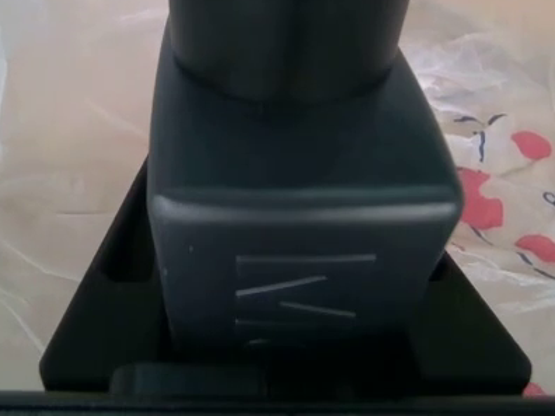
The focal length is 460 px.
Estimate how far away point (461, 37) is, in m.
0.201
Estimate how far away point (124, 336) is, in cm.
6.9
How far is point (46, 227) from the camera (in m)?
0.150
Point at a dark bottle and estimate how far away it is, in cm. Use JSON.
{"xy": [306, 189], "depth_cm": 5.3}
